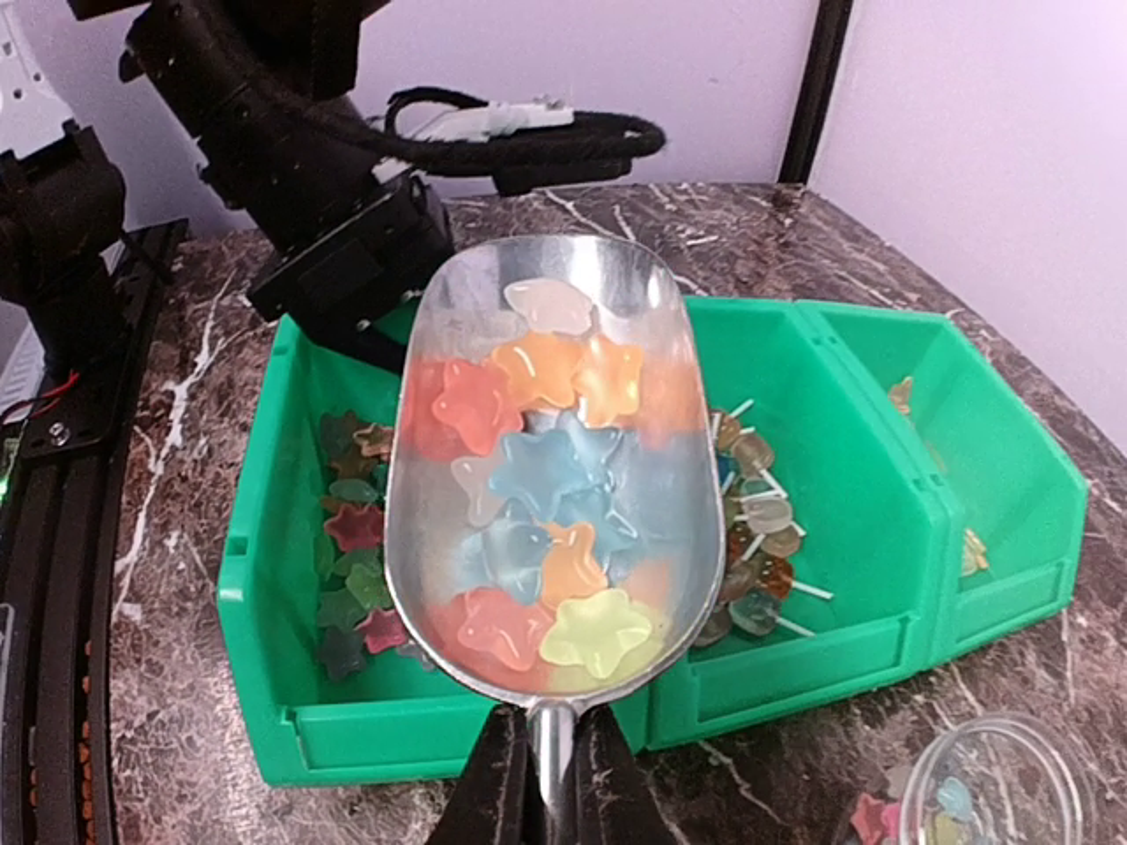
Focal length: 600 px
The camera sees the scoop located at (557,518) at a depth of 10.2 centimeters.
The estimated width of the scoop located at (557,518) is 5.5 centimeters.
